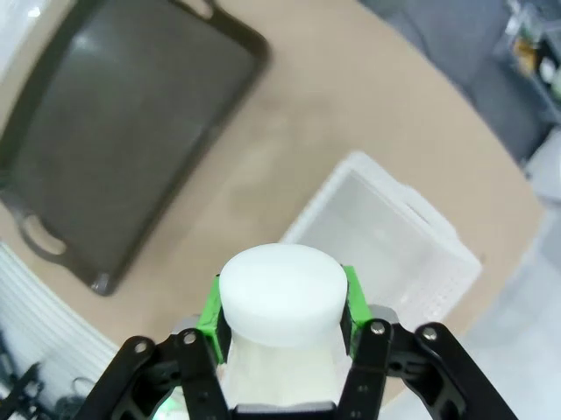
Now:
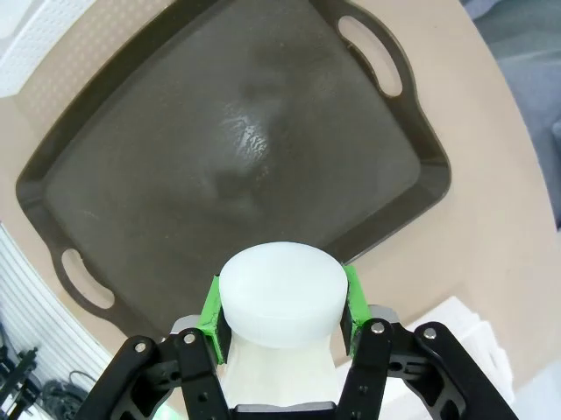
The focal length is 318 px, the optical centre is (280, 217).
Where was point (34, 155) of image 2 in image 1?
[2, 146]
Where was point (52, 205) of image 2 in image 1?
[18, 185]
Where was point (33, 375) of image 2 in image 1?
[44, 397]
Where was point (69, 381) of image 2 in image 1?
[75, 392]
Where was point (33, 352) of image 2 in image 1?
[35, 366]
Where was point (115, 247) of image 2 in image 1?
[62, 201]
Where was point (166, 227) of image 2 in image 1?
[91, 171]
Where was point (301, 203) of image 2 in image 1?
[177, 118]
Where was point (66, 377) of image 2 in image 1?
[71, 388]
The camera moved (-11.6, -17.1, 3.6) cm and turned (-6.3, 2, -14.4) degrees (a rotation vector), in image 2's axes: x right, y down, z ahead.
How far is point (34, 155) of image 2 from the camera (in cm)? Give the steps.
Match in image 1: (2, 146)
Lens distortion: too large to triangulate
Depth by eye ≈ 25.7 cm
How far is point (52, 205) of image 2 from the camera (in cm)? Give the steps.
Match in image 1: (18, 185)
Lens distortion: too large to triangulate
Depth by eye ≈ 30.1 cm
